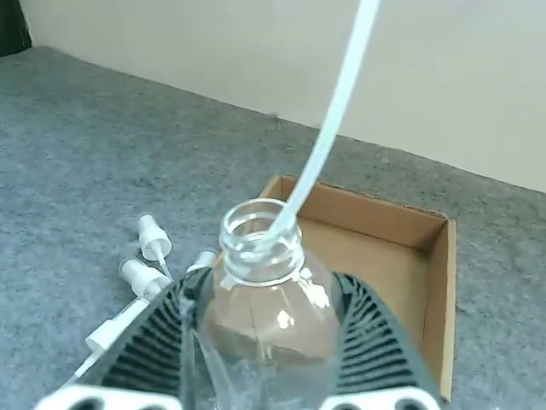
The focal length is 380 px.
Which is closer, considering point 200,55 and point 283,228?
point 283,228

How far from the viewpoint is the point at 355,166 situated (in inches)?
17.14

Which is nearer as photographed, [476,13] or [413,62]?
[476,13]

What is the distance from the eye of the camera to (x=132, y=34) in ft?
1.815

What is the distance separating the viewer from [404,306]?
0.289 m

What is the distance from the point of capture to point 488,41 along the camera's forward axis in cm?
36.5

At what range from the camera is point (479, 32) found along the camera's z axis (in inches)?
14.33

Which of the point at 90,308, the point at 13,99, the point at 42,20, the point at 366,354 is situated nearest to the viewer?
the point at 366,354

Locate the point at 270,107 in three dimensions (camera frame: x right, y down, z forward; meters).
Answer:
(-0.017, -0.132, 0.514)

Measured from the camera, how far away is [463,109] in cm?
40.8

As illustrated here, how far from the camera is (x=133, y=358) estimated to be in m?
0.083

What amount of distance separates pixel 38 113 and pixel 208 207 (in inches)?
11.42

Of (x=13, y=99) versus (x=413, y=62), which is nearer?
(x=413, y=62)

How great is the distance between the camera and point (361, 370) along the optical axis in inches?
3.25

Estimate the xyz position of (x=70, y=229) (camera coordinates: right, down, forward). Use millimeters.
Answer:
(-183, 20, 332)

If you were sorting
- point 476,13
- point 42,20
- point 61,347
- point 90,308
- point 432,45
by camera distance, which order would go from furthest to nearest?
point 42,20 → point 432,45 → point 476,13 → point 90,308 → point 61,347

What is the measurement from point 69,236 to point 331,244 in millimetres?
223

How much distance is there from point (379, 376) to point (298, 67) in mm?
435

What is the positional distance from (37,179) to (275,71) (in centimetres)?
29.1

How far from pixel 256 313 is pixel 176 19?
510mm

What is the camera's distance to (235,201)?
0.374 m

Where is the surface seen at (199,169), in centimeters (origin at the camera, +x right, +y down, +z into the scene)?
(-8.9, -3.9, 41.1)
